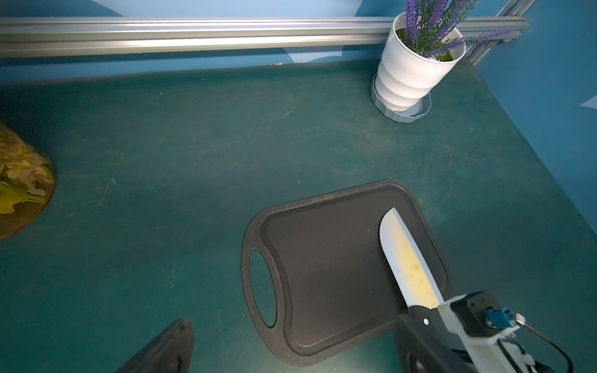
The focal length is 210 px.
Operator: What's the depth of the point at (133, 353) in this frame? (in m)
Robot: around 0.235 meters
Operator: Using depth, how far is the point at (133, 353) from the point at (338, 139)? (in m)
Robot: around 0.401 meters
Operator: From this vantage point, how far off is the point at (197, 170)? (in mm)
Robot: around 321 millimeters
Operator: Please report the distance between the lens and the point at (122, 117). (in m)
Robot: around 0.331 meters
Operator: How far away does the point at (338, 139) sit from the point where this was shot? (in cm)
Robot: around 38.4 centimeters
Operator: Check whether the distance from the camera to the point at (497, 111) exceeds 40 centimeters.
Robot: yep
